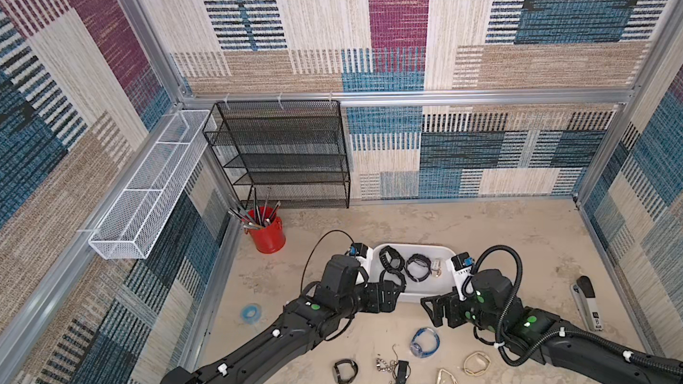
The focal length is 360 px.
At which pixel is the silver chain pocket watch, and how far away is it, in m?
(381, 365), 0.877 m
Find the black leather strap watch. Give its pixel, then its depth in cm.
(403, 370), 87.7 cm
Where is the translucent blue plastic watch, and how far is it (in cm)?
(425, 342), 92.0 cm
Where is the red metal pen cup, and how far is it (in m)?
(269, 238), 1.102 m
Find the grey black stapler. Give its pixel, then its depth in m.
(583, 290), 0.965 m
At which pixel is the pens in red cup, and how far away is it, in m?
(258, 221), 1.070 m
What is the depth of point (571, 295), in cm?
99.8
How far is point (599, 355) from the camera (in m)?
0.517
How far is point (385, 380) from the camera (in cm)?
86.0
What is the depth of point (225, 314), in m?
0.976
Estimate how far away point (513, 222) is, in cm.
118.7
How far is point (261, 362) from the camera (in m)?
0.495
